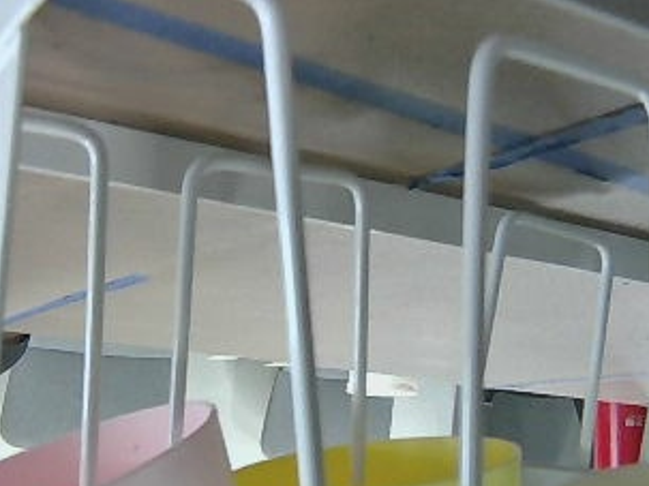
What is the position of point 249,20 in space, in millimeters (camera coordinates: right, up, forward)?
(-13, 39, 180)

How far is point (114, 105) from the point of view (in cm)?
22.4

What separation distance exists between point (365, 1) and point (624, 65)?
55 mm

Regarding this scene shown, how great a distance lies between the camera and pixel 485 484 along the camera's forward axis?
21.8cm

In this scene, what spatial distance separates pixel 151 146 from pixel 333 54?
0.208ft

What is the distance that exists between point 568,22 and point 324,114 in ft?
0.209

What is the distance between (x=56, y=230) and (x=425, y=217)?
128 mm

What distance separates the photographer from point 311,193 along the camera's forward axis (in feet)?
0.837

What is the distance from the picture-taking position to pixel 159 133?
239 millimetres

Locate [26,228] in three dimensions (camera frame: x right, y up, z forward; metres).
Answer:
(-0.097, 0.005, 0.328)

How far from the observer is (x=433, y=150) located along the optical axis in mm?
243

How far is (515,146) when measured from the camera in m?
0.237

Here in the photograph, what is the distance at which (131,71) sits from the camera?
0.671ft

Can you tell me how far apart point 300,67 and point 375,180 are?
74mm

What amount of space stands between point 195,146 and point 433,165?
0.060 meters

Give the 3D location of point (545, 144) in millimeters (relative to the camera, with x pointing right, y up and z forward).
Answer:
(52, 23, 234)

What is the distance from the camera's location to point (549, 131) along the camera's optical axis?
22.7 centimetres

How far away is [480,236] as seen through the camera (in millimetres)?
154
